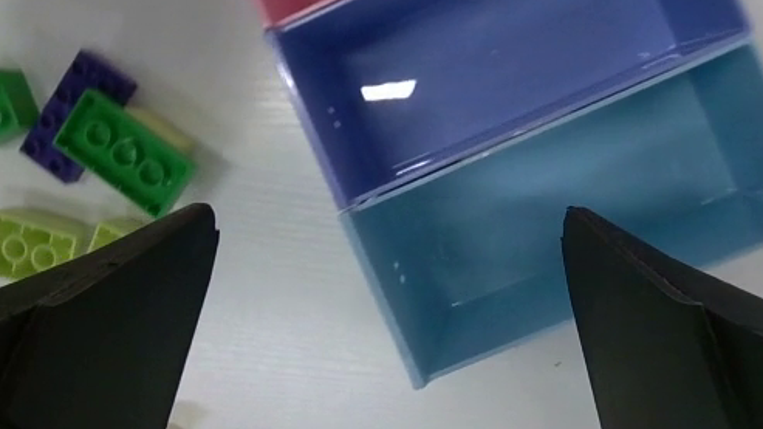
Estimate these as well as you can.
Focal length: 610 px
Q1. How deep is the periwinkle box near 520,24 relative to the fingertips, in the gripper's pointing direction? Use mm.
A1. approx. 151mm

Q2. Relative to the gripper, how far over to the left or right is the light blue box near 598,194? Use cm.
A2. right 9.6cm

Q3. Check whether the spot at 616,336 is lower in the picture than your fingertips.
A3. yes

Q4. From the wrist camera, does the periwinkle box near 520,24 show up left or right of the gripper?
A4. right

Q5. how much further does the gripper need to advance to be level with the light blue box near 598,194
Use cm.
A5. approx. 8.9cm

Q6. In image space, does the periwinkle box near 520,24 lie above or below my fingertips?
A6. above

